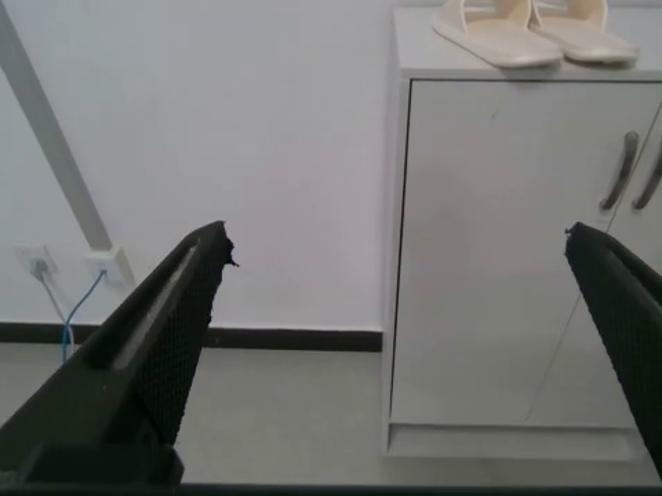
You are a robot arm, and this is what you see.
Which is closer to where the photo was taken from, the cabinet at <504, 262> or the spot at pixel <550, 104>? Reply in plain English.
The spot at pixel <550, 104>.
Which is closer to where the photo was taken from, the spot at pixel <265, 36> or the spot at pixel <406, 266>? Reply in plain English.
The spot at pixel <406, 266>.
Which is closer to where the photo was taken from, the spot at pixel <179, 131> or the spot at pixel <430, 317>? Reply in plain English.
The spot at pixel <430, 317>.
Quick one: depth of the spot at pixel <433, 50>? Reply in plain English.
36.8 cm, roughly.
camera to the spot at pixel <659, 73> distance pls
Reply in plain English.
That's 33.1 cm.
